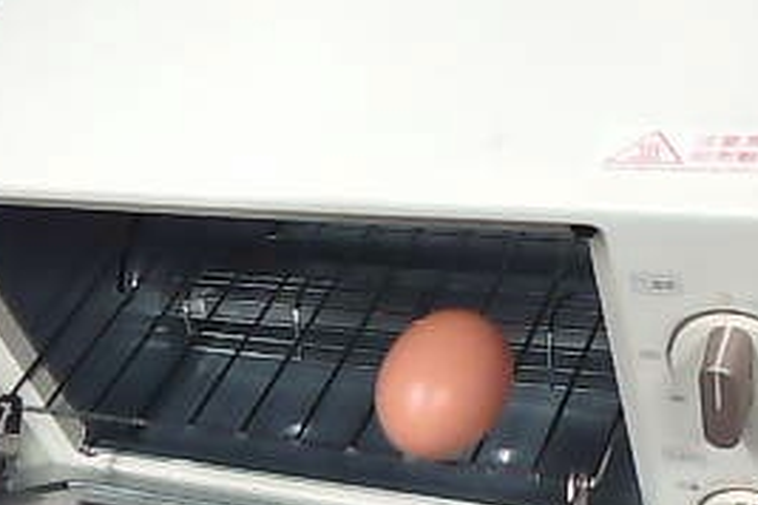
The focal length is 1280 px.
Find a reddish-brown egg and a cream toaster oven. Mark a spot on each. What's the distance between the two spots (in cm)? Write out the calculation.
Reddish-brown egg: pixel (441, 381), depth: about 41.8 cm
Cream toaster oven: pixel (498, 32), depth: about 40.6 cm
Difference in the image plane: about 11.2 cm
Depth difference = 41.8 - 40.6 = 1.2 cm
Total distance = sqrt(difference in the image plane^2 + depth difference^2) = sqrt(11.2^2 + 1.2^2) = 11.3 cm
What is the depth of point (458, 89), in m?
0.388
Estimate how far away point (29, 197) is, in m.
0.417
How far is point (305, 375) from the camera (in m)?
0.609
